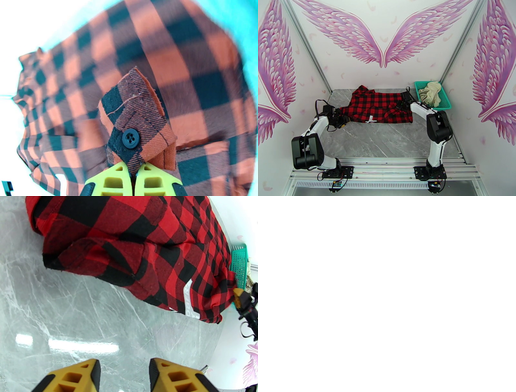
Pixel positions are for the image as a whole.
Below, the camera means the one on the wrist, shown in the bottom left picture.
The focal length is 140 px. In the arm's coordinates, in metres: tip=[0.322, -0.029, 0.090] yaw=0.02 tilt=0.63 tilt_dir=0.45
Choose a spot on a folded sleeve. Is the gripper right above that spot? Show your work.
Folded sleeve: pixel (97, 257)
Where the gripper would land: (88, 323)
Offset right in the image: about -0.001 m
Offset up in the image: about 0.075 m
Image right, in the arm's axes = (cos(yaw), sin(yaw)) = (cos(0.02), sin(0.02)) = (1.000, 0.020)
Image up, in the arm's axes = (-sin(yaw), cos(yaw)) = (-0.020, 1.000)
Move = offset right * image right + offset up * image up = -0.001 * (1.000, 0.020) + 0.075 * (-0.020, 1.000) = (-0.003, 0.075) m
New position = tip + move = (0.322, -0.029) + (-0.003, 0.075) = (0.319, 0.046) m
Length of the move = sqrt((-0.003)^2 + 0.075^2) = 0.075 m
Lined up (within 0.02 m)? 0.075 >= 0.02, so no
